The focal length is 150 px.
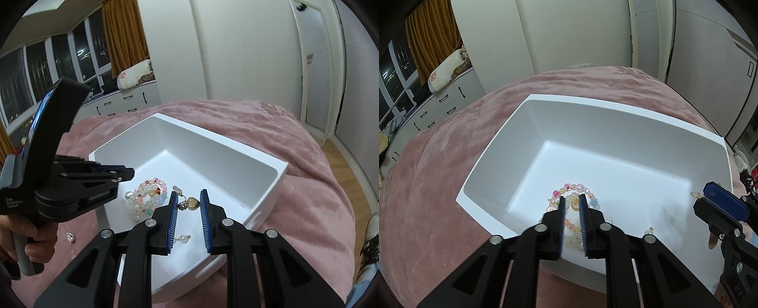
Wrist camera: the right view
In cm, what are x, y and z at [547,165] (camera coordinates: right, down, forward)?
(-3.9, 0.3, 25.0)

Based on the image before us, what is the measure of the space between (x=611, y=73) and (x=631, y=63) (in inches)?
40.17

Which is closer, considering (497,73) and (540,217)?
(540,217)

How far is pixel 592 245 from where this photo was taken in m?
0.068

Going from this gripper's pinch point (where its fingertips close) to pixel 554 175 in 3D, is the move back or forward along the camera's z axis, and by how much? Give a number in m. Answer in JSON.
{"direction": "forward", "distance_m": 0.107}

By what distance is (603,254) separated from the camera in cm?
6.5

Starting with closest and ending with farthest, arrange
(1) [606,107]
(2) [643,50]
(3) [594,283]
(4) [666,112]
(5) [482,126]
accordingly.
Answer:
1. (3) [594,283]
2. (1) [606,107]
3. (4) [666,112]
4. (5) [482,126]
5. (2) [643,50]

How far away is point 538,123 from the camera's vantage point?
233 millimetres

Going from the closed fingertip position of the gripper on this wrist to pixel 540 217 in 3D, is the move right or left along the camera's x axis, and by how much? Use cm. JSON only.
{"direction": "left", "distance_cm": 4.4}

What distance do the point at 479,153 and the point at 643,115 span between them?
31.6 cm

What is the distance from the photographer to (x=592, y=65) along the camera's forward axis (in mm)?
1011

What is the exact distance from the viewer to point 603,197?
20.4 centimetres

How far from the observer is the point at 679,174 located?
18.4cm

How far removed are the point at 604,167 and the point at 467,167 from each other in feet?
0.933

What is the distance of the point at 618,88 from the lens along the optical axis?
0.311 m

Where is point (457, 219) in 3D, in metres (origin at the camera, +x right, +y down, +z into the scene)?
(-0.216, 0.108, 0.203)

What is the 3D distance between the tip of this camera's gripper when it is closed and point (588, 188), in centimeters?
8.9

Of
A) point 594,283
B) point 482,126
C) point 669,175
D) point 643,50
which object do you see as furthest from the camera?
point 643,50

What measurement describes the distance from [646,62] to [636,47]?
32.6 cm

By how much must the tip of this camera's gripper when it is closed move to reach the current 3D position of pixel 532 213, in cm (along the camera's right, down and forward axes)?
(-5.8, 4.1, 7.8)

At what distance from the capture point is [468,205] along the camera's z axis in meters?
0.122

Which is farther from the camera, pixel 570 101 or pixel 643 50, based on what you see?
pixel 643 50

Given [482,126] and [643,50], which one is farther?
[643,50]

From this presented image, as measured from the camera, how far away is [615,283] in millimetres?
42

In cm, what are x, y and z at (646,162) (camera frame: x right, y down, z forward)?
(11.8, -0.1, 20.3)

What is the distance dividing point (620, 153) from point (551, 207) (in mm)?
133

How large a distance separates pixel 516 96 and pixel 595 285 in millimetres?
431
